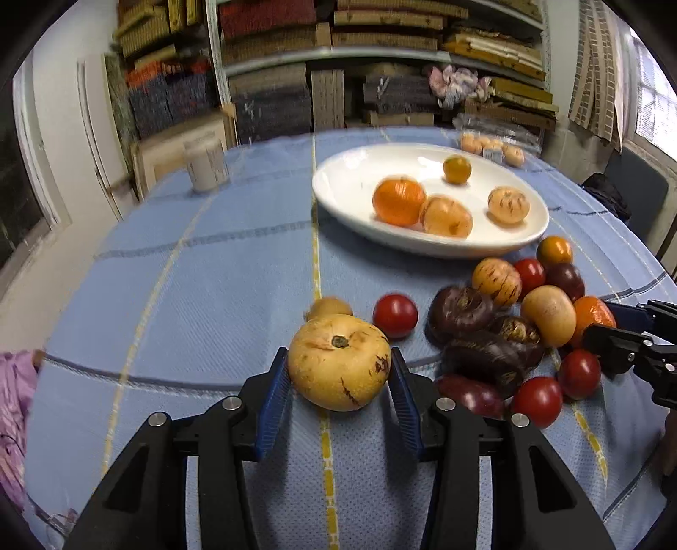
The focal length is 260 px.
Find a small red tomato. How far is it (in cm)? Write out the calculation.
Pixel: (396, 314)
Endpoints: (379, 299), (412, 330)
Apparent span = sqrt((412 - 379)^2 + (330 - 299)^2) = 45 px
Physical span ≈ 2.7 cm
Distance from the camera = focal length * physical span / apparent span = 260 * 2.7 / 45 = 15.6 cm
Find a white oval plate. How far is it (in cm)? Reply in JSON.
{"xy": [346, 180], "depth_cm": 29.1}
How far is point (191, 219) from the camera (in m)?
0.30
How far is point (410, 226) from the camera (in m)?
0.22
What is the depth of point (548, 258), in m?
0.17
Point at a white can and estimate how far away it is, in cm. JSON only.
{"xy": [203, 155], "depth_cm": 31.2}
